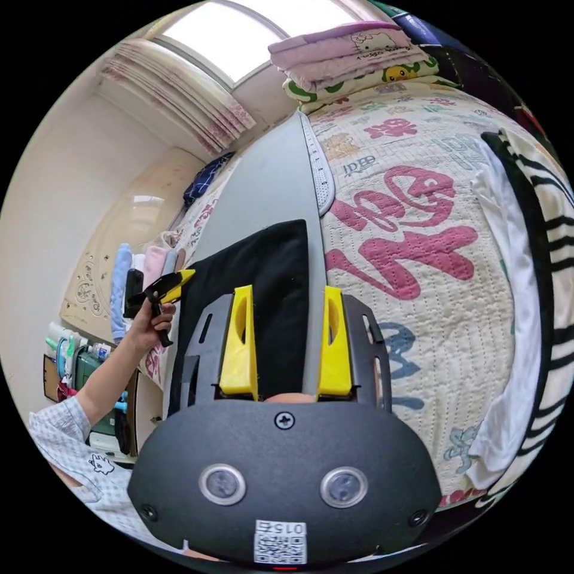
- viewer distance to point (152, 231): 137 centimeters
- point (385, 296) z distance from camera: 19 centimeters
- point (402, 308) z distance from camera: 18 centimeters
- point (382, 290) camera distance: 20 centimeters
